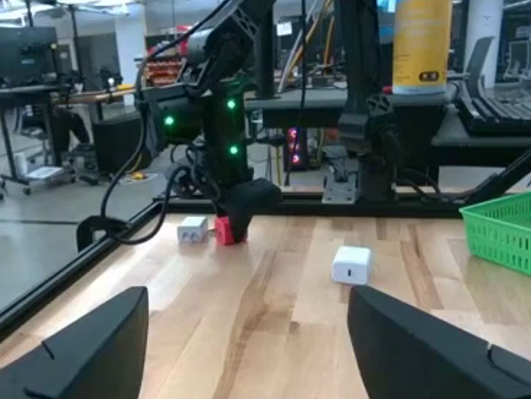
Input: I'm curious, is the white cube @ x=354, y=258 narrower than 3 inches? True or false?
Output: True
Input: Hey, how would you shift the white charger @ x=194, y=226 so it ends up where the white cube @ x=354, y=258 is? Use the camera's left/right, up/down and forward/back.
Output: Right 7.2 inches, down 1.3 inches and back 6.2 inches
